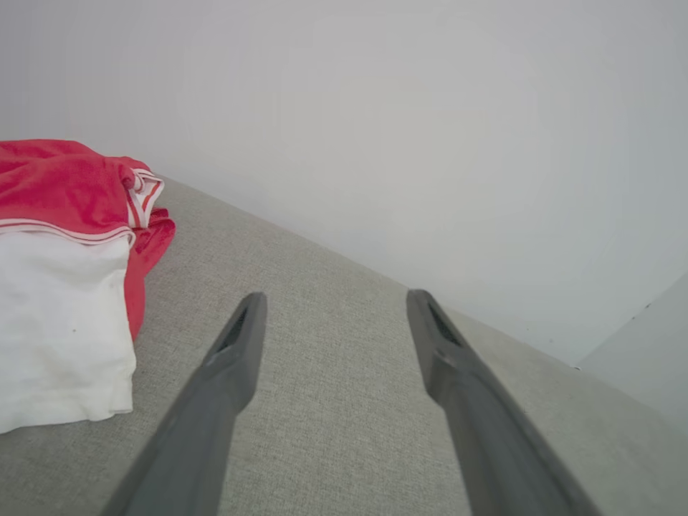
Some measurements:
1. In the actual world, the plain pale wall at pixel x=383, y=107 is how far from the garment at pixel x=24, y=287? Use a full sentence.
The Euclidean distance from the plain pale wall at pixel x=383, y=107 to the garment at pixel x=24, y=287 measures 474 millimetres.
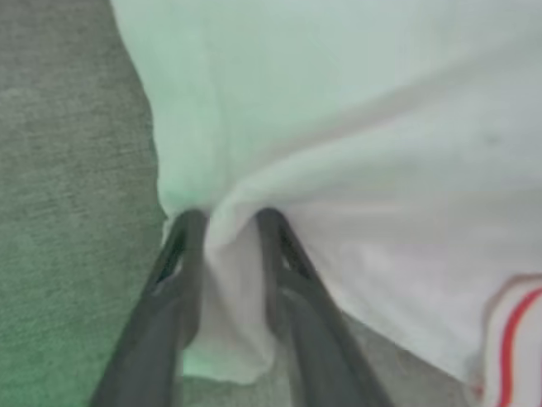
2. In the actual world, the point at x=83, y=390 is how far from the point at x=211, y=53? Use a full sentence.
The Euclidean distance from the point at x=83, y=390 to the point at x=211, y=53 measures 86 millimetres.
